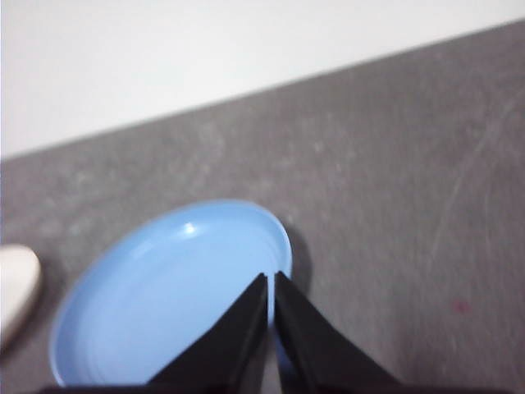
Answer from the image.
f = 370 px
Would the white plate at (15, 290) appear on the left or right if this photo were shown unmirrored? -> left
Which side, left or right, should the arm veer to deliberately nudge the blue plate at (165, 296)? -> left
